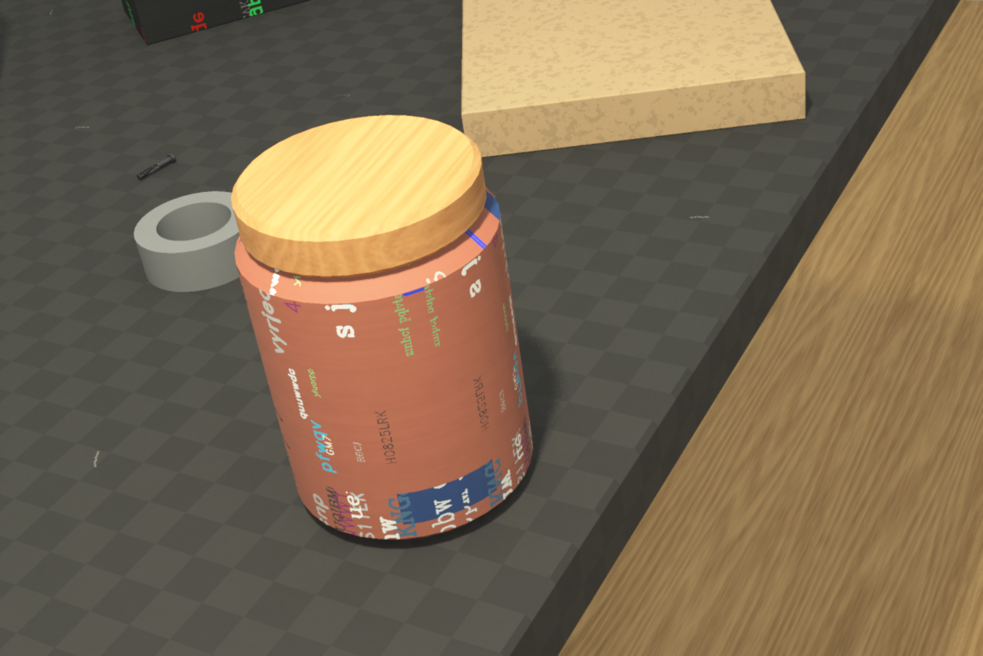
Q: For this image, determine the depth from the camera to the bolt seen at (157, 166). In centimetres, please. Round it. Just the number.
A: 68
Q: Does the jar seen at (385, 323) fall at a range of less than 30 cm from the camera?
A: No.
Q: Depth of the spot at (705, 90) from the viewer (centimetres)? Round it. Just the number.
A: 63
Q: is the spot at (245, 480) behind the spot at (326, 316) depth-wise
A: Yes.
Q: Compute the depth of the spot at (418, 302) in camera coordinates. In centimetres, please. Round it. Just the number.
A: 39
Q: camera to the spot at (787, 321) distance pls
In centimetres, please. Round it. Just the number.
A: 213
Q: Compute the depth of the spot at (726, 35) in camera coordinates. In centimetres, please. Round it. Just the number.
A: 67
